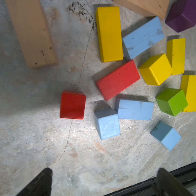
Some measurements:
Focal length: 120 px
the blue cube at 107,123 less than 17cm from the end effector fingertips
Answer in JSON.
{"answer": true}
